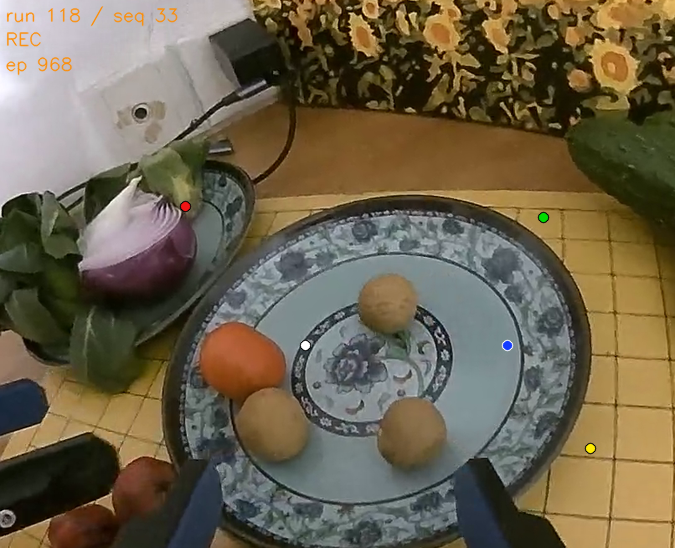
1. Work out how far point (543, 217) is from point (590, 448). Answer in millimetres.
128mm
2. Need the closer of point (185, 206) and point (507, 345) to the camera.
point (507, 345)
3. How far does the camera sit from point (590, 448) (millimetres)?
161mm
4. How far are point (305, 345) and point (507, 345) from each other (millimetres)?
89mm
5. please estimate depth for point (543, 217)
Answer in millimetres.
249mm
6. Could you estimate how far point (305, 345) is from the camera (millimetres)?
228mm
